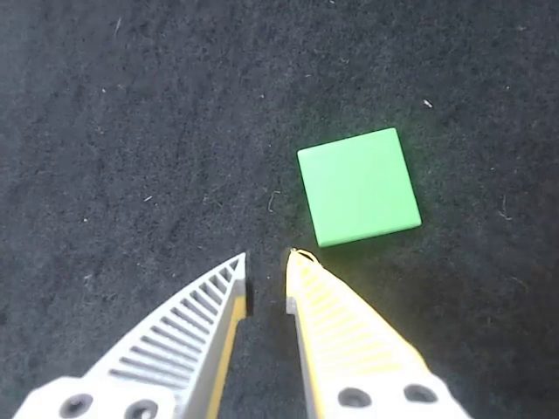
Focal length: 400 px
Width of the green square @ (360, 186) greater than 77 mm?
no
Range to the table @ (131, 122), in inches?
about 6.4 in
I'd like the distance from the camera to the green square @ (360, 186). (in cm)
about 13.5 cm
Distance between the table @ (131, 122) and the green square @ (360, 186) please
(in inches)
about 3.7 in
